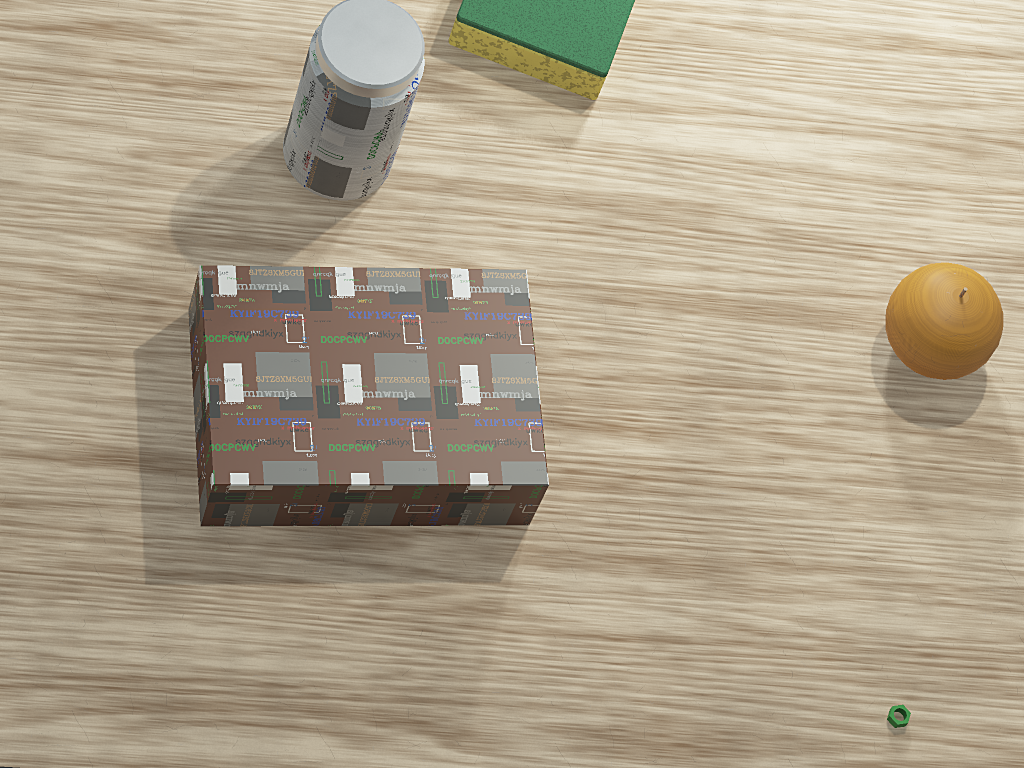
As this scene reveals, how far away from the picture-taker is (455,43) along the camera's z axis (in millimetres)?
2442

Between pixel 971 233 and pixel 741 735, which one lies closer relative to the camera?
pixel 741 735

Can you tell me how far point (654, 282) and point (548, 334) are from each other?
87 millimetres

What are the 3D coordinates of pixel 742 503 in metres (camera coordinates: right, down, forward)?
(0.152, 0.079, 2.333)

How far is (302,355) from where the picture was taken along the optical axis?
2.25 m

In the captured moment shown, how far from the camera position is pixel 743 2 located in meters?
2.51

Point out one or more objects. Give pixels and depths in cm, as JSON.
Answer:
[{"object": "jar", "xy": [354, 98], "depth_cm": 225.8}, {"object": "box", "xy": [365, 397], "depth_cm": 224.1}]

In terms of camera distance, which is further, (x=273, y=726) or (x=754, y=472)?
(x=754, y=472)

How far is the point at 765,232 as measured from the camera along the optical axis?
2430 millimetres

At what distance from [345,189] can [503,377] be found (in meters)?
0.19

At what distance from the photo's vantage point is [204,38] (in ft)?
7.91

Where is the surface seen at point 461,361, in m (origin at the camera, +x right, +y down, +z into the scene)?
(-0.032, -0.014, 2.266)

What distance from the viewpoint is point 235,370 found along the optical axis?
2231 mm

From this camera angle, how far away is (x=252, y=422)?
2217 millimetres

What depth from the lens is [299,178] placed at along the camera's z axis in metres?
2.36

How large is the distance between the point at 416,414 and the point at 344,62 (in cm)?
22.9

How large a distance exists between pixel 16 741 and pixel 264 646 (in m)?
0.17

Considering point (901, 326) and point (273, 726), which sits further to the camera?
point (901, 326)
